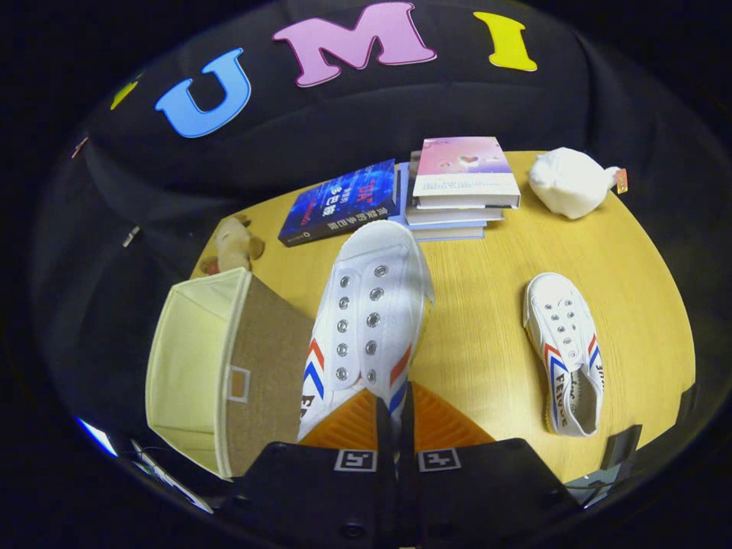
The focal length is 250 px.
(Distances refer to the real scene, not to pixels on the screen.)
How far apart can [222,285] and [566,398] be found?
0.417 metres

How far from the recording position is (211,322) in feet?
1.269

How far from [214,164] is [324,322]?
2.769 ft

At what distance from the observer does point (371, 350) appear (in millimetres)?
134

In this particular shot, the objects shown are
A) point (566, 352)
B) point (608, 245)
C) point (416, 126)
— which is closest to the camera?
point (566, 352)

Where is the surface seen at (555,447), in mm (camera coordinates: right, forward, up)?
(213, 155, -234)

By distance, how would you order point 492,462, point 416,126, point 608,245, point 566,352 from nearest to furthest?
1. point 492,462
2. point 566,352
3. point 608,245
4. point 416,126

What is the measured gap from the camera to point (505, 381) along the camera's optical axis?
0.241 meters

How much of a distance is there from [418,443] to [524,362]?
0.249m

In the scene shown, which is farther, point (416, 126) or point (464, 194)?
point (416, 126)

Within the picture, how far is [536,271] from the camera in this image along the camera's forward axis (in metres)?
0.311

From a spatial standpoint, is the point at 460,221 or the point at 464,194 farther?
the point at 460,221

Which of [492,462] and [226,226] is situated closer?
[492,462]

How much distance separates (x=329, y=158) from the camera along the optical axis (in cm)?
66.6

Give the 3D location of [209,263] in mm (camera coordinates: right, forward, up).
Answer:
(-392, 536, 35)

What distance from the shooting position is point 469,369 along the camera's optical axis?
269 mm

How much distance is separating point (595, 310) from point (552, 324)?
105mm

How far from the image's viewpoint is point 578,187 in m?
0.268

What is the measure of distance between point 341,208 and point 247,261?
0.267 m

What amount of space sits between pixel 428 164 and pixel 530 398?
45.8cm

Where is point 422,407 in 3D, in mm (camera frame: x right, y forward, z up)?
(26, 103, -74)

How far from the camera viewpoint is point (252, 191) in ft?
2.555

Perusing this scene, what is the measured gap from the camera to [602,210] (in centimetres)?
31.9
